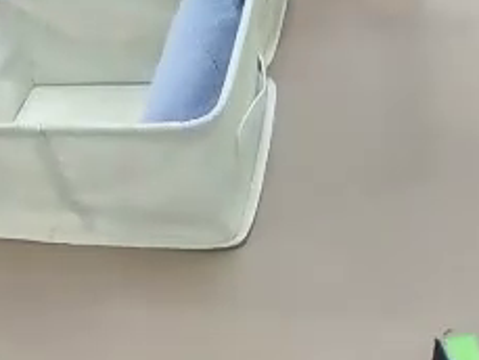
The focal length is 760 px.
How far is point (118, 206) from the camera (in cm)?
61.5
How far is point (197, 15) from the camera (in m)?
0.630
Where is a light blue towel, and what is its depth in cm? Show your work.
Location: (199, 42)
Opposite edges: (176, 15), (236, 35)
Span in pixels = √((236 − 176)² + (35 − 15)²) = 63 px
Physical span ≈ 5.4 cm
Depth = focal length × physical span ÷ span in pixels = 760 × 5.4 ÷ 63 = 65.1 cm
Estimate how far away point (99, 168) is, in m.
0.586
